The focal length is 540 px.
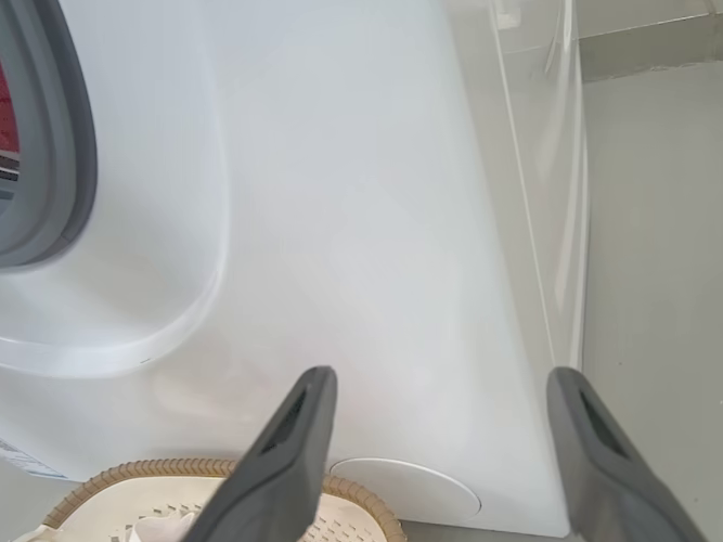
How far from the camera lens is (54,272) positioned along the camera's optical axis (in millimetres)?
319

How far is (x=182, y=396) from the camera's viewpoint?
344 millimetres

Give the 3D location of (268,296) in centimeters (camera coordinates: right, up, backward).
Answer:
(-4.2, -1.2, -24.6)

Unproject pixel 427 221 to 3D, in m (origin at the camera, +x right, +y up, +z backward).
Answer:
(0.023, 0.018, -0.189)

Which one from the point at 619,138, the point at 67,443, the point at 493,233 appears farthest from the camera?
the point at 619,138

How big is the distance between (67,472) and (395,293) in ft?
1.652

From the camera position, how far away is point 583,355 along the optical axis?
1.561ft

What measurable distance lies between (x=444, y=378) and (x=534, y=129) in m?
0.128

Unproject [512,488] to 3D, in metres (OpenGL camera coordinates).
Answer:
(0.093, -0.135, -0.317)

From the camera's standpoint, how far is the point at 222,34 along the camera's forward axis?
6.42 inches

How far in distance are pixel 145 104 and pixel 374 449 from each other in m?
0.226

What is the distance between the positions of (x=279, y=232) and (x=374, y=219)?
1.65 inches

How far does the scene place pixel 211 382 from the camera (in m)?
0.320

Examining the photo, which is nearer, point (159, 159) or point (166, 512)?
point (159, 159)

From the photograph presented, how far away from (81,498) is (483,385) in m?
0.318

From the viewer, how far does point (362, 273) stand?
0.713 feet

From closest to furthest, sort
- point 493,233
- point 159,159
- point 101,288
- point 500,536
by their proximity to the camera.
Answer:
point 493,233
point 159,159
point 101,288
point 500,536

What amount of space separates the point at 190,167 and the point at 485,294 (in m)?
0.128

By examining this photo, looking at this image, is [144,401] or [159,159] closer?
[159,159]

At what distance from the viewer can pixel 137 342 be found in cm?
33.4

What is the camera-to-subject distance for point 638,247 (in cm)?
54.9

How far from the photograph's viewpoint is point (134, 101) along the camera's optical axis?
0.694 ft
